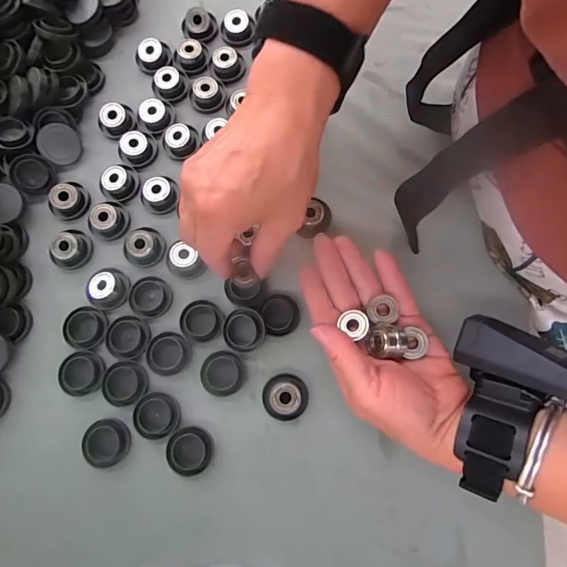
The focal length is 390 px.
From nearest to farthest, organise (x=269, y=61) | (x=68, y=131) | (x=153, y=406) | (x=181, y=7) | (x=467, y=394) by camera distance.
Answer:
(x=269, y=61), (x=467, y=394), (x=153, y=406), (x=68, y=131), (x=181, y=7)

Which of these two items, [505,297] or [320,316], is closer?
[320,316]

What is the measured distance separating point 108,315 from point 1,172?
6.13 inches

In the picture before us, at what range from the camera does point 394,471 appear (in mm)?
270

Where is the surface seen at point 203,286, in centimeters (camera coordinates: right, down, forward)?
(-6.4, 0.2, 31.2)

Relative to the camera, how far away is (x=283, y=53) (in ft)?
0.665

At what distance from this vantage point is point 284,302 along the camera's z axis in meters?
0.296

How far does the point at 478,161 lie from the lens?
231 mm

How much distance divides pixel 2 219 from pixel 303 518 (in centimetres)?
31.7

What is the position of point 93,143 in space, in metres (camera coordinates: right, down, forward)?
(-0.165, -0.122, 0.342)

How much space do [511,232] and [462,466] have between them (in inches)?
5.84

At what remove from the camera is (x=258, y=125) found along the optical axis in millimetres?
211

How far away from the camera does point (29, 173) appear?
1.068 feet

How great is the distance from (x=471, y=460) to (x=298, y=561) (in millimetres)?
125

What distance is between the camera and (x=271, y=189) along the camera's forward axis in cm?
21.4

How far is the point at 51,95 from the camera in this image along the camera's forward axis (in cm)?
33.0

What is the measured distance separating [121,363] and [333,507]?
7.16 inches

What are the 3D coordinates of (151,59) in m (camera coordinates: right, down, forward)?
(-0.117, -0.198, 0.349)

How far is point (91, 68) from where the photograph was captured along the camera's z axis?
0.357m

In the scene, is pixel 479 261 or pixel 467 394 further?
pixel 479 261

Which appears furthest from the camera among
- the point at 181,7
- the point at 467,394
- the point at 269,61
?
the point at 181,7

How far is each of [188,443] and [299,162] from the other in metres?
0.204

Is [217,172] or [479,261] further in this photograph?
[479,261]
